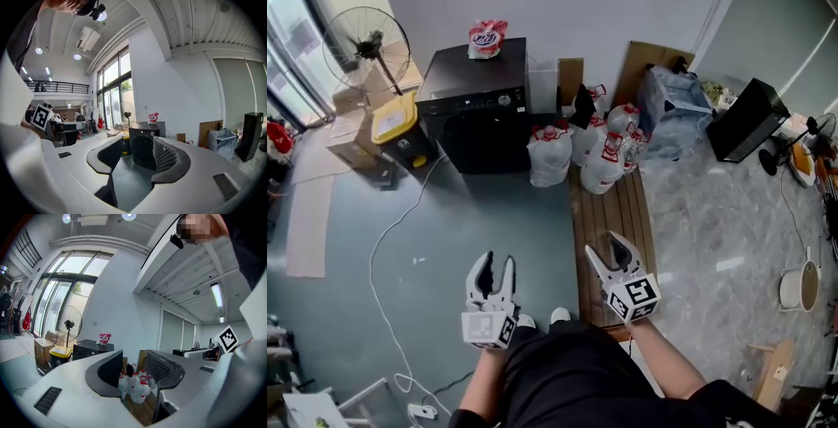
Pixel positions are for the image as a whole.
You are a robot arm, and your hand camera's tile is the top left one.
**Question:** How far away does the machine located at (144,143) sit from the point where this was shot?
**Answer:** 0.94 m

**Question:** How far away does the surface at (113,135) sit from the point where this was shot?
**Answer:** 1.82 m

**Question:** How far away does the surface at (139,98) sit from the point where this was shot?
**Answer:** 1.91 m

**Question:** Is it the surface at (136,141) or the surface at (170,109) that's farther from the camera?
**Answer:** the surface at (170,109)

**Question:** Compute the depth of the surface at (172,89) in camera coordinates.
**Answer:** 1.38 m

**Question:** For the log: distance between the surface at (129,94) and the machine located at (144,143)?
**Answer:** 1.99 m

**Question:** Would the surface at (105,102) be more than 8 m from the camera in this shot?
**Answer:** no

